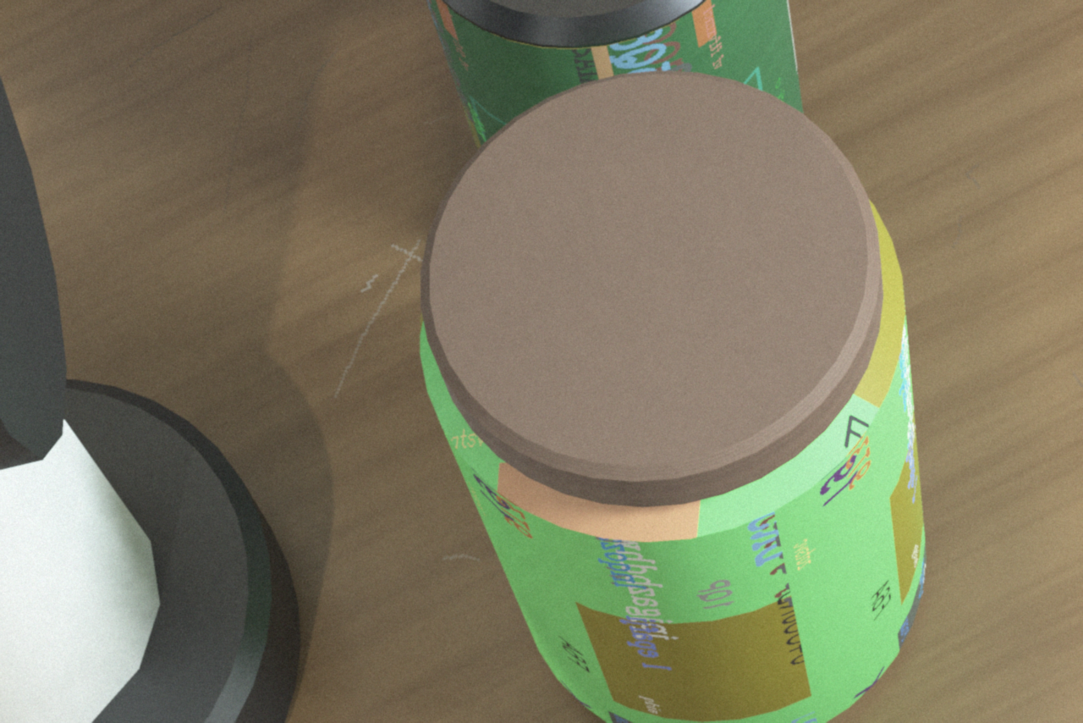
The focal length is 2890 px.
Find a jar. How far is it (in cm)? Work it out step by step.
Pixel: (682, 399)
Edge pixels: (440, 422), (910, 381)
Apparent size = √((910 − 440)² + (422 − 381)²) = 472 px
Physical size ≈ 8.5 cm
Depth = focal length × physical size ÷ apparent size = 2890 × 8.5 ÷ 472 = 52.0 cm
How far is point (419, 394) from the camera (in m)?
0.653
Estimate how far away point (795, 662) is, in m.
0.562
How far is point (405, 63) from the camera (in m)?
0.693
